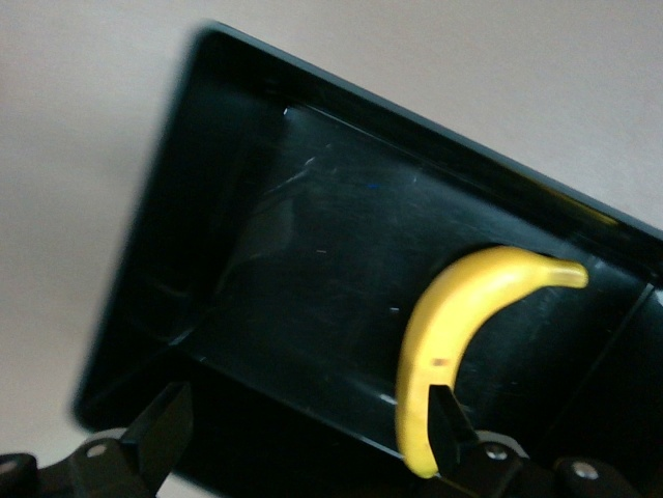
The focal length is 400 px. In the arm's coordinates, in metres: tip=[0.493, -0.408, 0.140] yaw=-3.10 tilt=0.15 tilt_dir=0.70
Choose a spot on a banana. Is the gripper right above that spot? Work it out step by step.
Banana: at (493, 277)
Spot straight below the gripper: (343, 302)
Offset right in the image ≈ 0.098 m
Offset up in the image ≈ 0.028 m
Image right, in the arm's axes = (cos(yaw), sin(yaw)) = (cos(-3.10), sin(-3.10)) = (-0.999, -0.042)
Image up, in the arm's axes = (-sin(yaw), cos(yaw)) = (0.042, -0.999)
Move = offset right · image right + offset up · image up = 0.098 · (-0.999, -0.042) + 0.028 · (0.042, -0.999) = (-0.097, -0.032) m
Target = tip + move = (0.493, -0.408) + (-0.097, -0.032) = (0.396, -0.440) m
Length of the move = √((-0.097)² + (-0.032)²) = 0.102 m
Lined up (within 0.02 m)? 0.102 ≥ 0.02, so no
